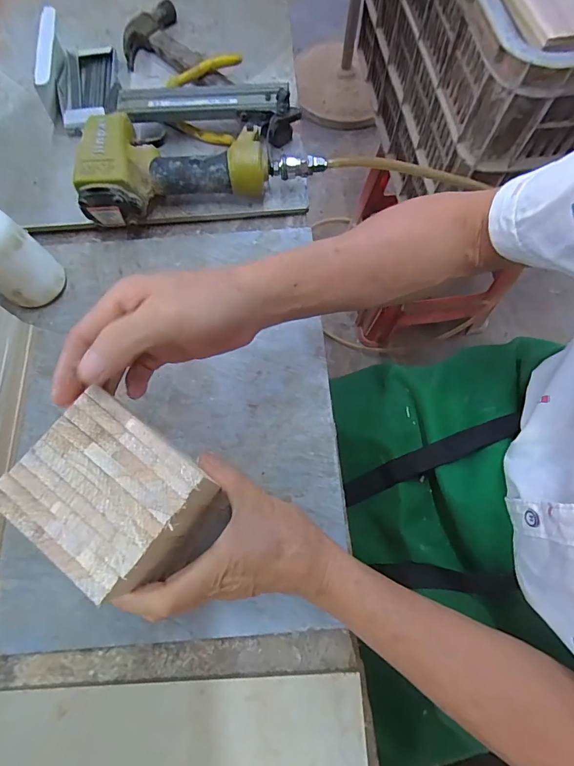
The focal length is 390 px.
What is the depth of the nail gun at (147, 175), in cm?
43.0
